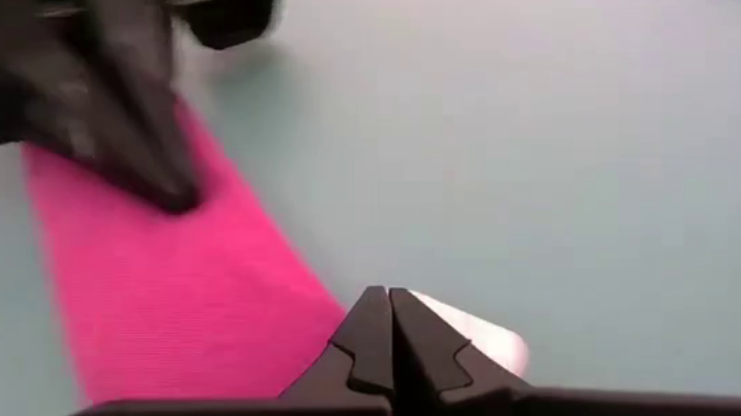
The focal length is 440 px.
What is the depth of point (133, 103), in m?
0.152
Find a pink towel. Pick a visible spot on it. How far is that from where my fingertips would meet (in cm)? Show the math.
Where the fingertips would meet: pixel (379, 307), depth ≈ 10.9 cm
Pink towel: pixel (201, 316), depth ≈ 13.3 cm
Forward = object depth - fingertip depth = 13.3 - 10.9 = 2.4 cm
Right of the fingertips ≈ -5.1 cm
Down from the fingertips ≈ 0.7 cm
Distance = √(forward² + right² + down²) = √(2.4² + (-5.1)² + 0.7²) = 5.7 cm
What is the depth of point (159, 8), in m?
0.163
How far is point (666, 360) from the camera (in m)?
0.130
